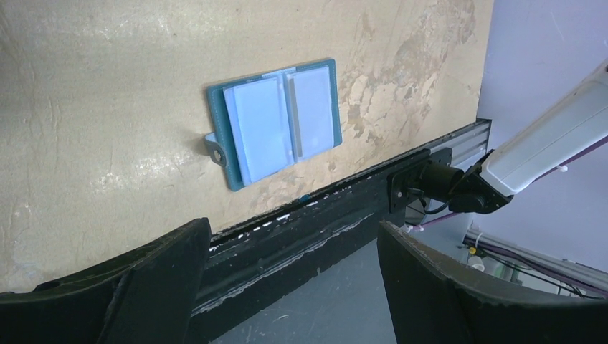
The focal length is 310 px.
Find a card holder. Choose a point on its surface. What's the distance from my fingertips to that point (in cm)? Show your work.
Where the fingertips would meet: at (292, 225), depth: about 14.8 cm
Card holder: at (275, 116), depth: about 31.1 cm
Forward = object depth - fingertip depth = 31.1 - 14.8 = 16.3 cm
Right of the fingertips: about -2.5 cm
Down from the fingertips: about -8.3 cm
Total distance = sqrt(forward^2 + right^2 + down^2) = sqrt(16.3^2 + (-2.5)^2 + (-8.3)^2) = 18.5 cm
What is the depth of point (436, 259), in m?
0.094
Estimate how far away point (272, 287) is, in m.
0.377
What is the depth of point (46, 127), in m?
0.204
